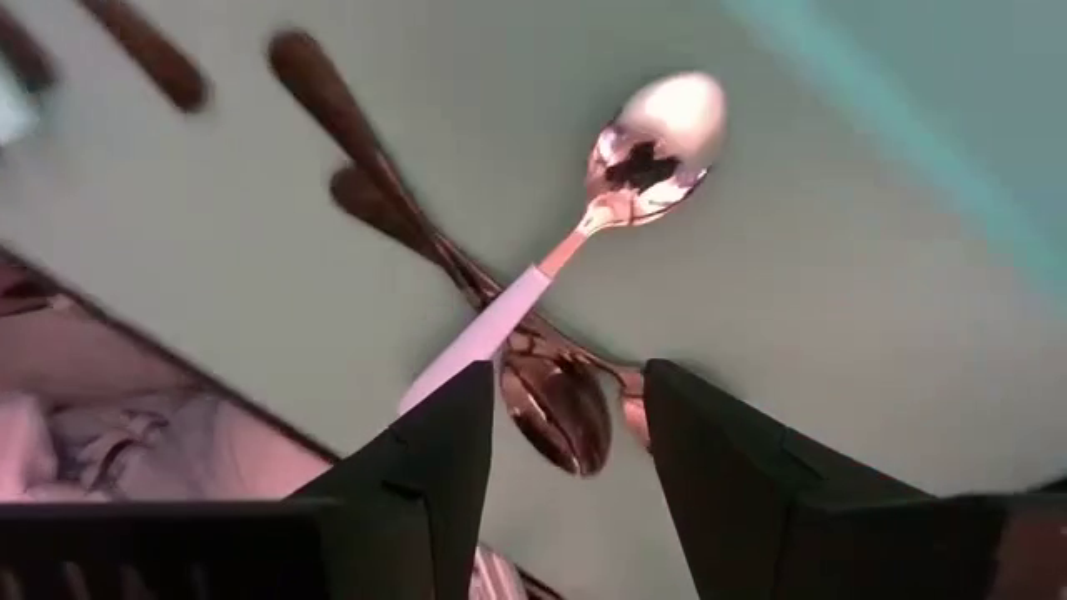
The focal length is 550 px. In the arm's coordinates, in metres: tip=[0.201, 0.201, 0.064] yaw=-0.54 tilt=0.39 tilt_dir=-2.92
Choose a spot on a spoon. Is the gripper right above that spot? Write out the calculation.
Spoon: at (654, 155)
Spot straight below the gripper: (631, 240)
Error right in the image ≈ 0.004 m
Error up in the image ≈ 0.028 m
Image right, in the arm's axes = (cos(yaw), sin(yaw)) = (cos(-0.54), sin(-0.54)) = (0.858, -0.514)
Image up, in the arm's axes = (-sin(yaw), cos(yaw)) = (0.514, 0.858)
Move = error right · image right + error up · image up = 0.004 · (0.858, -0.514) + 0.028 · (0.514, 0.858) = (0.018, 0.022) m
Goal = tip + move = (0.201, 0.201) + (0.018, 0.022) = (0.219, 0.223) m
Distance to move = √(0.018² + 0.022²) = 0.028 m
Lined up (within 0.02 m)? 0.028 ≥ 0.02, so no
